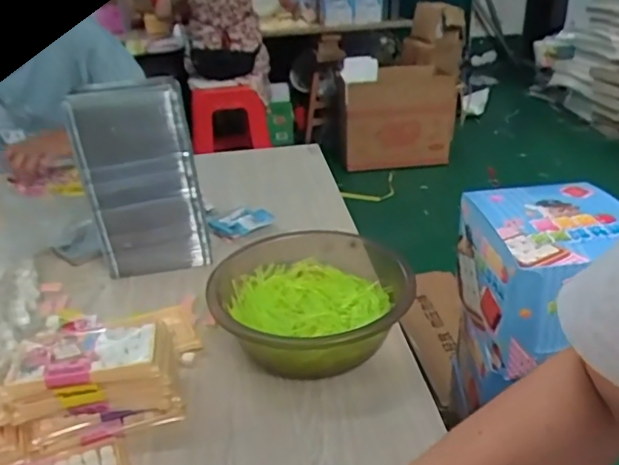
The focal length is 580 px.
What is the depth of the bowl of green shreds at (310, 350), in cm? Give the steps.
Opposite edges: (206, 298), (415, 298)
Actual size ≈ 23.2 cm
Size in pixels = 415 - 206 = 209 px
Distance from the camera = focal length · actual size / size in pixels = 580 · 23.2 / 209 = 64.4 cm
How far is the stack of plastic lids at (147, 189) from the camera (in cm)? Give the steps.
Opposite edges: (120, 84), (156, 273)
Actual size ≈ 25.4 cm
Size in pixels = √((156 - 120)² + (273 - 84)²) = 192 px
Distance from the camera = focal length · actual size / size in pixels = 580 · 25.4 / 192 = 76.7 cm
